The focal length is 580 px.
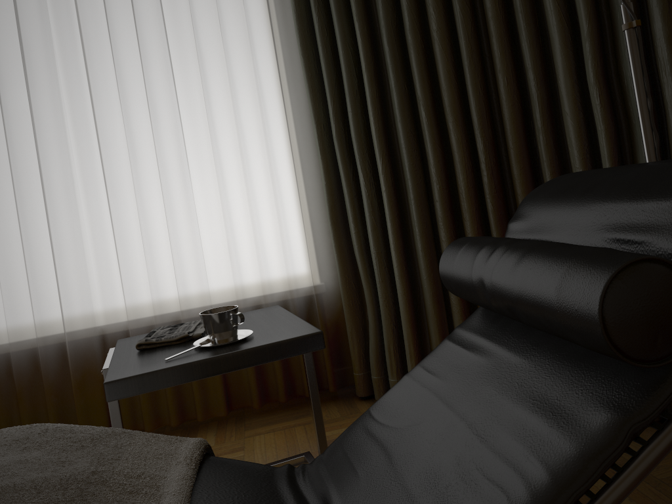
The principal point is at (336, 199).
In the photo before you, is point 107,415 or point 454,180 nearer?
point 454,180

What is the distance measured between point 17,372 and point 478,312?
189 cm

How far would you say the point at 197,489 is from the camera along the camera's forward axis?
963mm

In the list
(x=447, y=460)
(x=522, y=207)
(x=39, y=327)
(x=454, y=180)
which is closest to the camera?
(x=447, y=460)

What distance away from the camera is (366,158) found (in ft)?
7.23

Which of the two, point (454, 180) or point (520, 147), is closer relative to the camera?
point (520, 147)

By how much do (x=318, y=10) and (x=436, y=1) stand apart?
49 centimetres

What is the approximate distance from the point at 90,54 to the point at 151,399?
140 cm

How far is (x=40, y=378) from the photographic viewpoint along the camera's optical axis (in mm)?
2269

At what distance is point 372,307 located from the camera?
228cm

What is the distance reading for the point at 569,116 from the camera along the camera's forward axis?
1.82 meters

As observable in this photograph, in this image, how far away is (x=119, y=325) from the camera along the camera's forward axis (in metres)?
2.32

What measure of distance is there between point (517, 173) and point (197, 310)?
4.44ft

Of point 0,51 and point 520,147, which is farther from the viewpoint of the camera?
point 0,51

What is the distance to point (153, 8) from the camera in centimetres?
236

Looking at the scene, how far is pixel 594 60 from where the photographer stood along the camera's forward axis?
173cm

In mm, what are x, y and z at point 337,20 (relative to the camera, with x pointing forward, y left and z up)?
(2207, -6, 685)

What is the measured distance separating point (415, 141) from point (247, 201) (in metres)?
0.75

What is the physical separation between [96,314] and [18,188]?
57cm

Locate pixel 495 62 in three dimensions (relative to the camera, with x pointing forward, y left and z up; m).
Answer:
(1.94, -0.53, 0.46)

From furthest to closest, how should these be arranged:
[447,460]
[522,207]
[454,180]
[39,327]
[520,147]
[39,327] > [454,180] > [520,147] > [522,207] > [447,460]

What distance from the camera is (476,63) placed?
77.1 inches

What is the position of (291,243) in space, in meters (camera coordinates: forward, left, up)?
(2.42, 0.19, -0.18)
